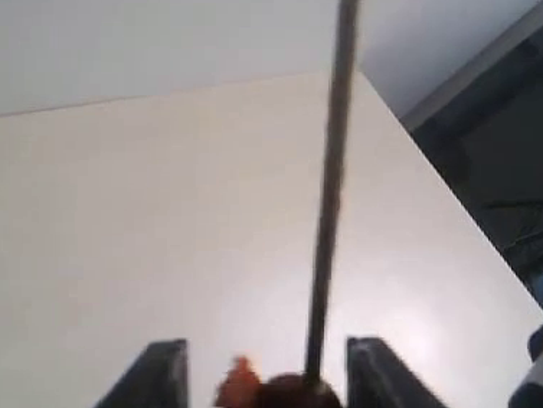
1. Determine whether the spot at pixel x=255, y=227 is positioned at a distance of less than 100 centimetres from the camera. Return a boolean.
True
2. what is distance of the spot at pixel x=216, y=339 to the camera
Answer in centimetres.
52.4
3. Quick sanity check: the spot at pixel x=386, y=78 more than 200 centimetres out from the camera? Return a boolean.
False
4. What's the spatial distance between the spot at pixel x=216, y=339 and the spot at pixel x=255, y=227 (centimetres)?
13.4
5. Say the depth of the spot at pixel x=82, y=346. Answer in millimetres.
452
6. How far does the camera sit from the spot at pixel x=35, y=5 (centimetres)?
42.3
